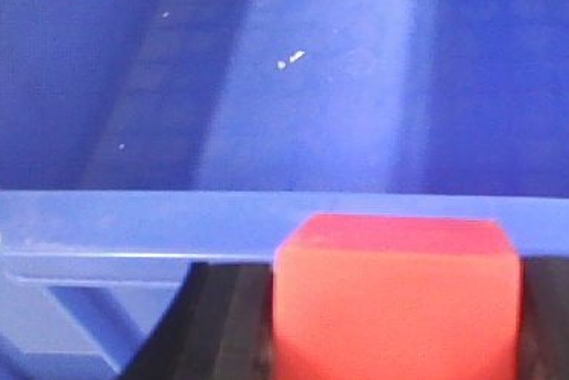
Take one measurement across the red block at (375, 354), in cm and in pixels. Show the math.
Physical size ≈ 3.2 cm
Endpoints: (273, 352), (517, 359)
Size in the image = sqrt((517 - 273)^2 + (359 - 352)^2) = 244 px
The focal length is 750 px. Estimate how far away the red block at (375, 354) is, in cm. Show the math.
Depth = focal length * physical size / size in the image = 750 * 3.2 / 244 = 9.8 cm
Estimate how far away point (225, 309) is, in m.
0.095
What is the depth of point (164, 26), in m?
0.533
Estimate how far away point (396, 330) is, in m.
0.098
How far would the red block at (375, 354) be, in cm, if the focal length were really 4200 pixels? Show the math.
Depth = focal length * physical size / size in the image = 4200 * 3.2 / 244 = 55.1 cm
